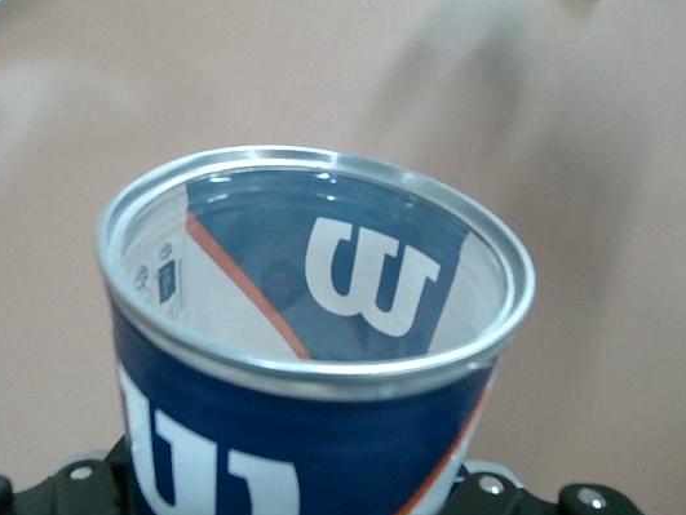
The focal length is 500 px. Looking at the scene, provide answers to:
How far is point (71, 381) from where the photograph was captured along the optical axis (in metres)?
0.331

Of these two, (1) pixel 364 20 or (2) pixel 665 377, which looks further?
(1) pixel 364 20

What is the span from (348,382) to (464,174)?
0.461 metres

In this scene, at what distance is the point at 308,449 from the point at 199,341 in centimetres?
2.3

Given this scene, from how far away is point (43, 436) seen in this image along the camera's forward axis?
1.033 feet

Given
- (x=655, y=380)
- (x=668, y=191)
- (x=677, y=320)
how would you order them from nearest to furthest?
(x=655, y=380)
(x=677, y=320)
(x=668, y=191)

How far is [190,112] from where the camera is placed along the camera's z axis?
1.428ft

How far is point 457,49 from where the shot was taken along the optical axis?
1.868 ft

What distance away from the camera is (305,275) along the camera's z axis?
0.143 m

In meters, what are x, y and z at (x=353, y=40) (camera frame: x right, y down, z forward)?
(0.011, -0.230, 0.526)

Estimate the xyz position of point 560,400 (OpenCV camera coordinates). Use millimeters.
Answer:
(189, 125, 445)

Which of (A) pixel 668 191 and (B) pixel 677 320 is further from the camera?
(A) pixel 668 191

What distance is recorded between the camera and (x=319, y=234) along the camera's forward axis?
13.7cm

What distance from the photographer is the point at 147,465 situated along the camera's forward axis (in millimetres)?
88

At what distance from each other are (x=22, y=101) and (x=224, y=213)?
366 millimetres

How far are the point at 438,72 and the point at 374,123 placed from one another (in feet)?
0.374

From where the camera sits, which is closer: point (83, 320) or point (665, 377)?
point (83, 320)

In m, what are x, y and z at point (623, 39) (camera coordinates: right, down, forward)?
(0.372, -0.291, 0.674)

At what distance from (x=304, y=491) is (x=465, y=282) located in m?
0.070

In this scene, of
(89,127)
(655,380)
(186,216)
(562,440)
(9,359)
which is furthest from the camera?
(655,380)

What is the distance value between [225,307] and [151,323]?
0.068 m

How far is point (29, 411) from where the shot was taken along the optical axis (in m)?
0.318

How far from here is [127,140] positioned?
0.408 m
